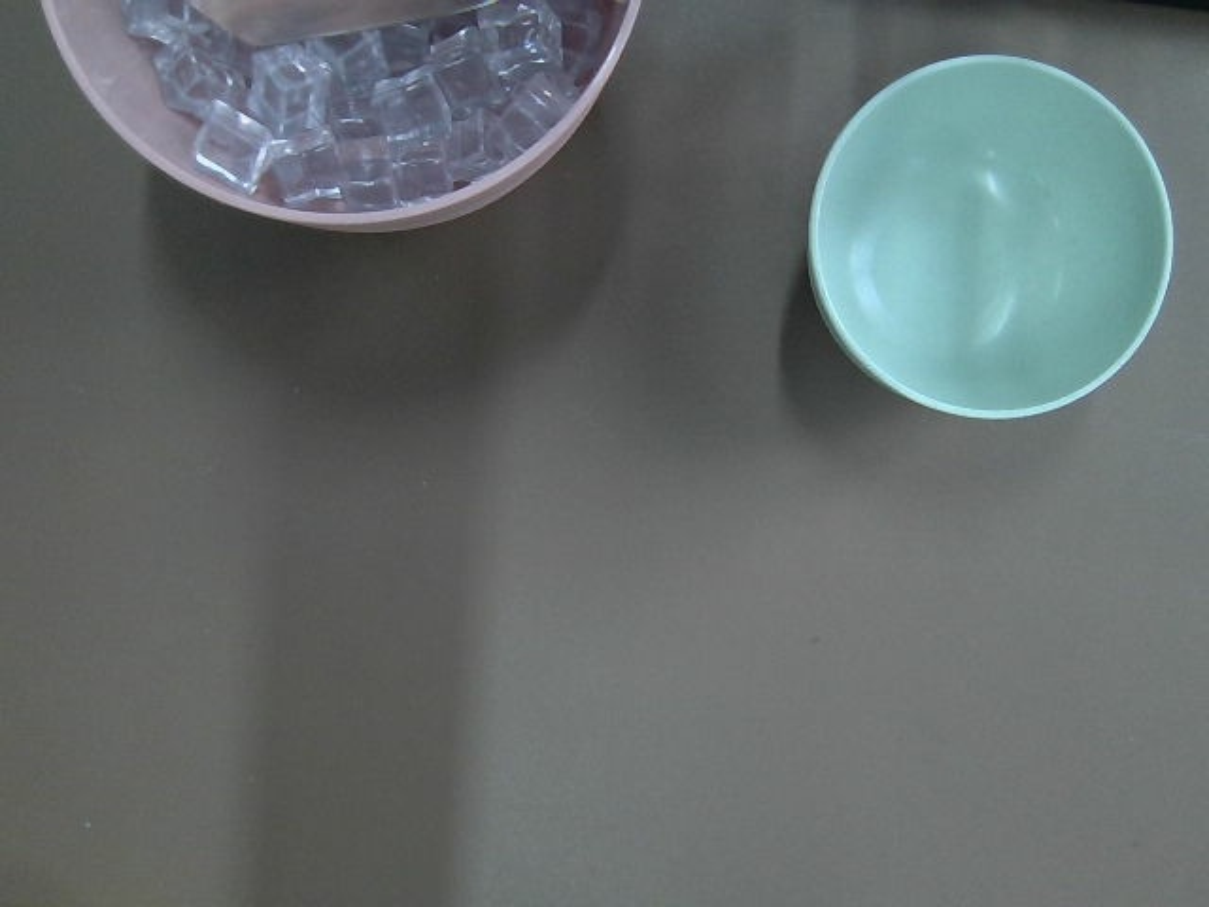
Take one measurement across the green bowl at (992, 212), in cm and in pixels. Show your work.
True span ≈ 13.3 cm
Edge pixels: (990, 57), (990, 416)
Span in the image = 416 − 57 = 359 px
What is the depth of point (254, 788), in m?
0.365
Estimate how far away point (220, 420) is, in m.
0.368
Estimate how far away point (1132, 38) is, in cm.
38.2
